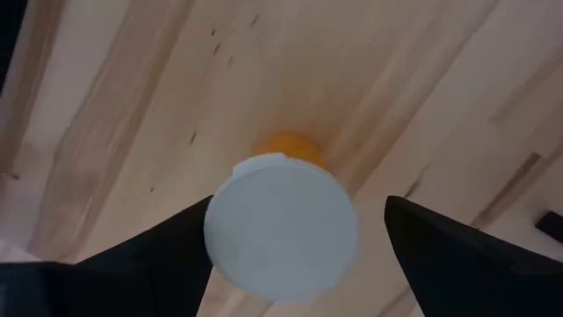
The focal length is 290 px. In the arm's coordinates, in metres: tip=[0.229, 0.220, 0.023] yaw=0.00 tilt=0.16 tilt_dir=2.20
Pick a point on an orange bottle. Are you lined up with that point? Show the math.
Orange bottle: pixel (282, 224)
Spot straight below the gripper: (309, 210)
Error right in the image: about -0.008 m
Error up in the image: about 0.008 m (as if seen from straight overhead; perspective puts the point's pixel below the landing spot)
Image right, in the arm's axes = (cos(yaw), sin(yaw)) = (cos(0.00), sin(0.00)) = (1.000, 0.000)
Image up, in the arm's axes = (-sin(yaw), cos(yaw)) = (0.000, 1.000)
Move = error right * image right + error up * image up = -0.008 * (1.000, 0.000) + 0.008 * (0.000, 1.000) = (-0.008, 0.008) m
Goal = tip + move = (0.229, 0.220) + (-0.008, 0.008) = (0.221, 0.228) m
Length of the move = sqrt((-0.008)^2 + 0.008^2) = 0.011 m
Lined up (within 0.02 m)? 0.011 < 0.02, so yes
